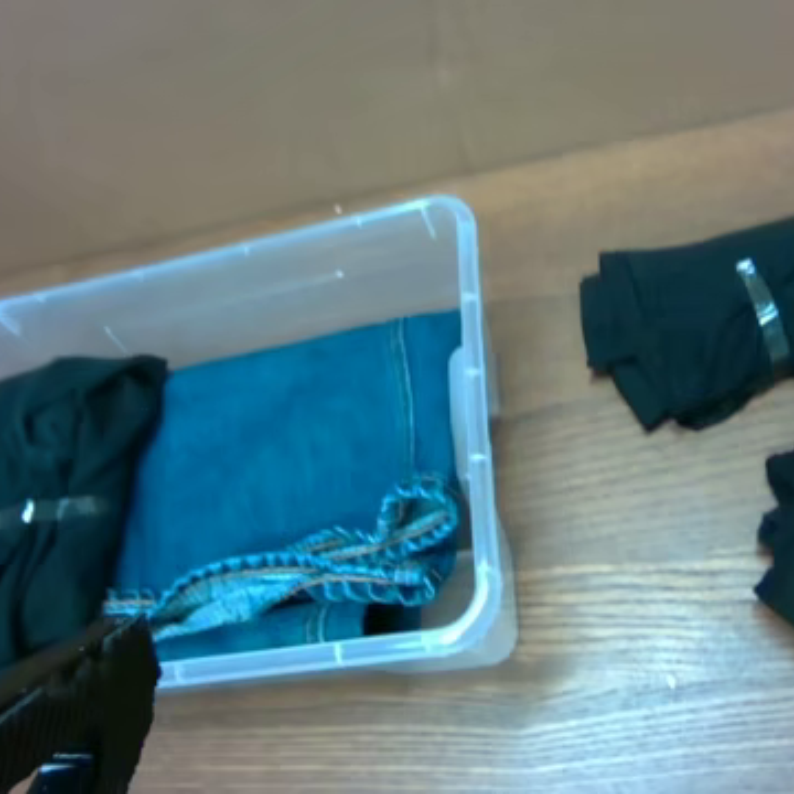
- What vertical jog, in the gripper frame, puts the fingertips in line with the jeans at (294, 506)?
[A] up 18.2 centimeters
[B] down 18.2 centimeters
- [B]
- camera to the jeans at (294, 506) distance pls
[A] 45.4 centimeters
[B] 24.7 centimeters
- [A]
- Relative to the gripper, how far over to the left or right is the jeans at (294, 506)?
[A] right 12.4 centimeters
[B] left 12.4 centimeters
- [B]
